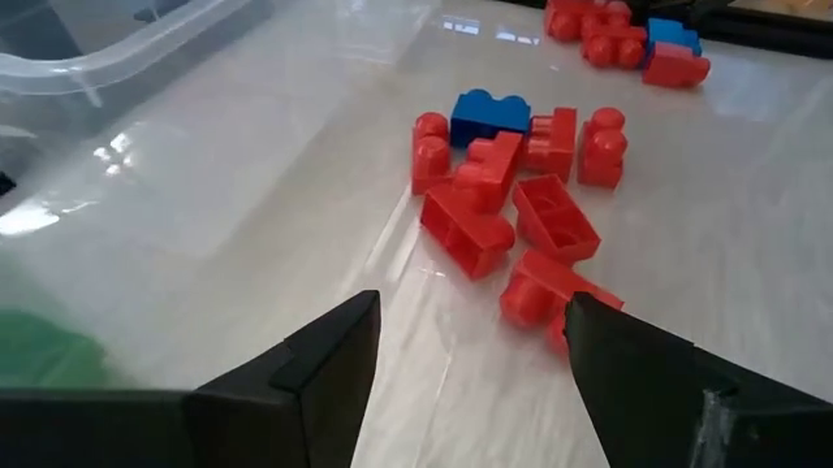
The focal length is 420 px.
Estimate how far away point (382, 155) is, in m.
0.366
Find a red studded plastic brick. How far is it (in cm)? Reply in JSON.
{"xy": [553, 225], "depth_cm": 27.3}
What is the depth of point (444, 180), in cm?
32.4
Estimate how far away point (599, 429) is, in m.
0.086
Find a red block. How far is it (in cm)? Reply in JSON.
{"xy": [475, 235], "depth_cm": 26.6}
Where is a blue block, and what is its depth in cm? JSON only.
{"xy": [484, 116], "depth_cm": 35.0}
